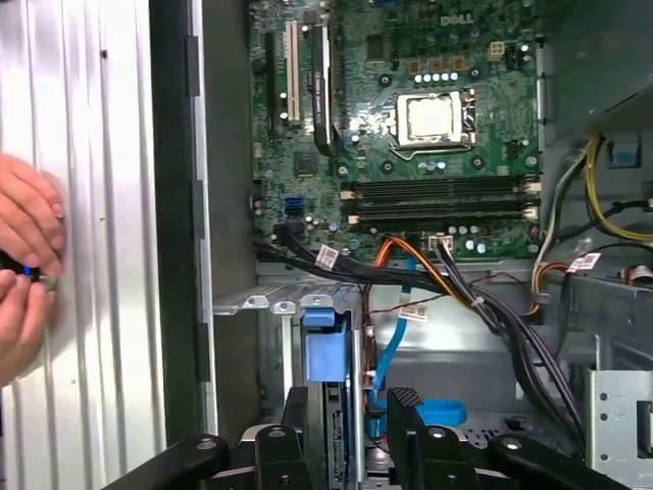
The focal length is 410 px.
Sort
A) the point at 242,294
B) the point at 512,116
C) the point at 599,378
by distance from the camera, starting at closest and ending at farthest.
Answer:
the point at 599,378 → the point at 242,294 → the point at 512,116

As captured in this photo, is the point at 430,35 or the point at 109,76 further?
the point at 109,76

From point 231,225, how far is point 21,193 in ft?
0.81

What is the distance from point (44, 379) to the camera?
0.42 m

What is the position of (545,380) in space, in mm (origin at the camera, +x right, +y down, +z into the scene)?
(148, 87, 269)

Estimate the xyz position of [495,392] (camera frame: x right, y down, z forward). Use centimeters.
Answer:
(15.4, 12.8, 36.2)

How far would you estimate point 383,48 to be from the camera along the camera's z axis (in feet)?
1.15

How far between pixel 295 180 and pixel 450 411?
0.23 m

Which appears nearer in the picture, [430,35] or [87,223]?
[430,35]

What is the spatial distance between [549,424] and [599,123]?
0.661 feet

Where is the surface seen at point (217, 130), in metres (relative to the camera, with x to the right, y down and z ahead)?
(-0.072, -0.082, 0.273)

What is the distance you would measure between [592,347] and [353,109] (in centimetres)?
26.2

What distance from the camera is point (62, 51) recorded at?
0.41 m

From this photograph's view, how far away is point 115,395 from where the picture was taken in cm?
41.2

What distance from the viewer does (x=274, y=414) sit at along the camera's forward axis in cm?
37.6

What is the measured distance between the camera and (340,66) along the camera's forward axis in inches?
13.47

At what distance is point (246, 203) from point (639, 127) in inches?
11.92

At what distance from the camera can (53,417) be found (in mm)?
423

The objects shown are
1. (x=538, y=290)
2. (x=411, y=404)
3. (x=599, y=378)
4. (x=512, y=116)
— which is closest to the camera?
(x=411, y=404)

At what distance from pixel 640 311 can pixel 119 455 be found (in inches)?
18.31

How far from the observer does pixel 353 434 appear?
0.23m

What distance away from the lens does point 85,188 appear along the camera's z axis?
412 mm

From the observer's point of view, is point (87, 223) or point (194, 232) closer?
point (194, 232)
